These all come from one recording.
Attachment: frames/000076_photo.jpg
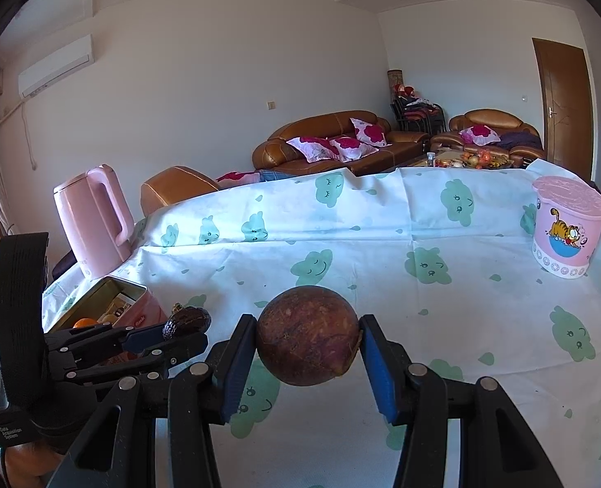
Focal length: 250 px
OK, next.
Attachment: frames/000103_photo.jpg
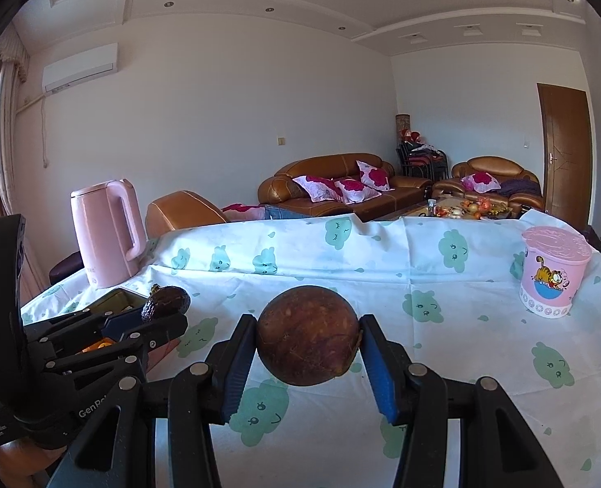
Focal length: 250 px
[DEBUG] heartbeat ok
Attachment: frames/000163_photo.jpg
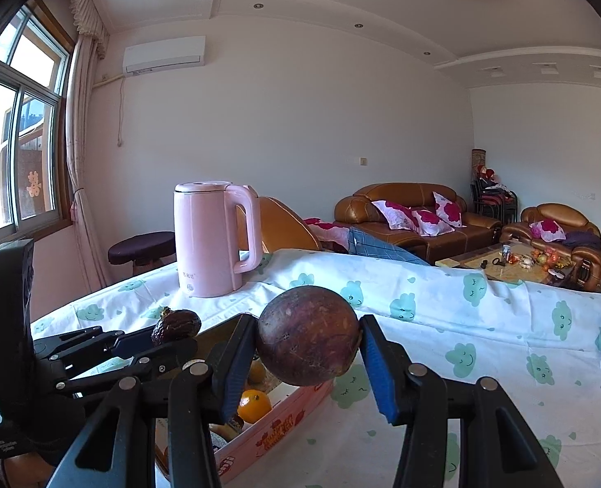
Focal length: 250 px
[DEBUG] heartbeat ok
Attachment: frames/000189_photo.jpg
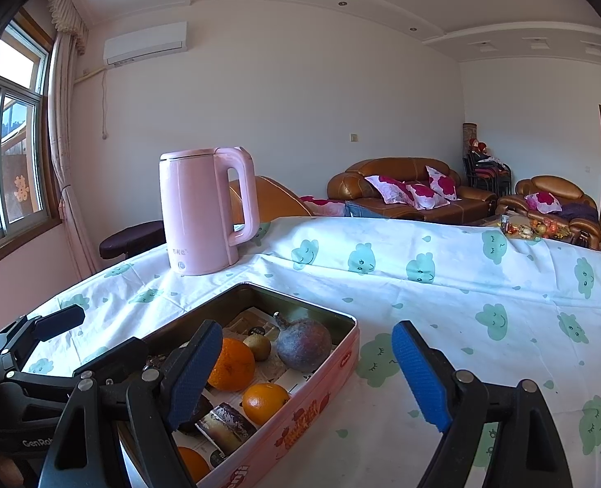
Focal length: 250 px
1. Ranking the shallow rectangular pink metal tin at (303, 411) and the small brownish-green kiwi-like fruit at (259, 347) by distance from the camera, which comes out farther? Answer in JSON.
{"answer": "small brownish-green kiwi-like fruit"}
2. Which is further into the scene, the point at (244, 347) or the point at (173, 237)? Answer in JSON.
{"answer": "point at (173, 237)"}
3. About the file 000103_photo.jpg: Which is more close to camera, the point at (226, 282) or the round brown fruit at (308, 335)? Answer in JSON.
{"answer": "round brown fruit at (308, 335)"}
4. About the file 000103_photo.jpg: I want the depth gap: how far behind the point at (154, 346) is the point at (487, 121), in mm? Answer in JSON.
{"answer_mm": 2560}
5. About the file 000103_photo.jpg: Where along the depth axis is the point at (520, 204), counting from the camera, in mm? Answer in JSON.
{"answer_mm": 2011}
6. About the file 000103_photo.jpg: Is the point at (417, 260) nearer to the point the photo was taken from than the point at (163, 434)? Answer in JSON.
{"answer": false}
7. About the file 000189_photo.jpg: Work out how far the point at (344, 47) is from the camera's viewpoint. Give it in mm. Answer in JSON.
{"answer_mm": 2253}
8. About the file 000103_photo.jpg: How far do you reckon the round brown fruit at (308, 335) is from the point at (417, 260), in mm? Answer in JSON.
{"answer_mm": 269}
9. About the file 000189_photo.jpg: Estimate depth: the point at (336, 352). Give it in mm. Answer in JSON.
{"answer_mm": 168}
